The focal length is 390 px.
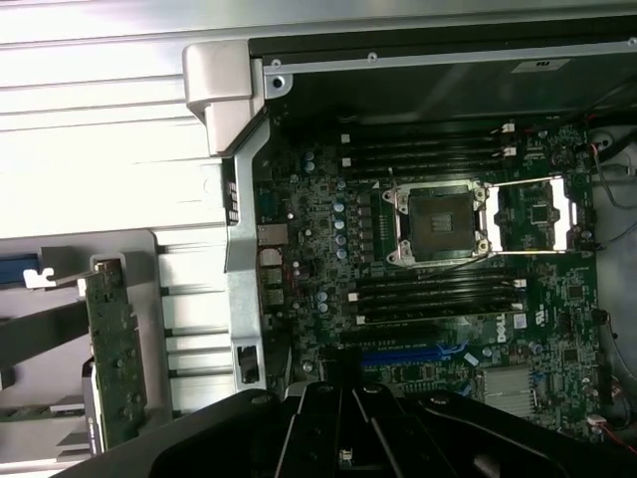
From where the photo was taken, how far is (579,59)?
0.770 feet

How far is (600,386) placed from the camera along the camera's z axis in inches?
14.21

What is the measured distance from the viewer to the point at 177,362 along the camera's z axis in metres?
0.37

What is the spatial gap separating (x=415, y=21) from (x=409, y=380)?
0.33 metres

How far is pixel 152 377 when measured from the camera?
368 millimetres

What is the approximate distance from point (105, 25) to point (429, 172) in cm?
33.0

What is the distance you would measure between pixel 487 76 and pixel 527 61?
0.086ft

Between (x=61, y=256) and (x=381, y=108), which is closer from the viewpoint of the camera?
(x=381, y=108)

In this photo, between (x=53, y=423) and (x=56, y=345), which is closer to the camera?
(x=56, y=345)

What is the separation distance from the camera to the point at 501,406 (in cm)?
35.6

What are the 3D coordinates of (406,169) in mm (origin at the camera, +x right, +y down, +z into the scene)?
(80, -66, 351)

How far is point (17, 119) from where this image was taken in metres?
0.36

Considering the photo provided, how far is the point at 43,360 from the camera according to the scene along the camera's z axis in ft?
1.20

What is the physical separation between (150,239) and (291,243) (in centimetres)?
13.3

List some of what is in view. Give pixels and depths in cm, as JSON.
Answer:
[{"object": "gpu", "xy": [114, 349], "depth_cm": 31.0}]

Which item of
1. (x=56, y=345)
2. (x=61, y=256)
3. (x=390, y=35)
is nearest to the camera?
(x=390, y=35)

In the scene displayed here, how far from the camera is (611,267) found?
1.201 feet

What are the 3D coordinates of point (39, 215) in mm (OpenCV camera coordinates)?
(-264, -27, 368)
